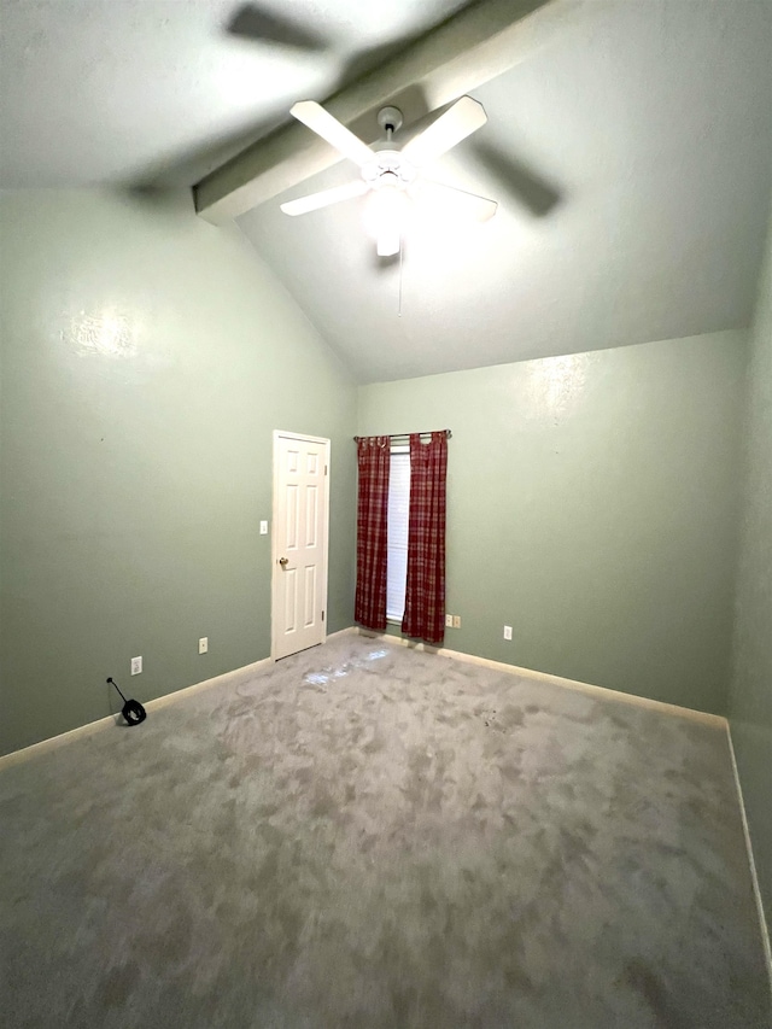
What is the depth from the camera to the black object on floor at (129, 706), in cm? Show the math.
Opposite edges: (108, 677), (140, 724)
Physical size parallel to the image plane: about 35.6 cm
Size in pixels = sqrt((140 - 108)^2 + (724 - 677)^2) = 57 px
Focal length: about 430 px
Depth = focal length * physical size / size in pixels = 430 * 35.6 / 57 = 268.6 cm
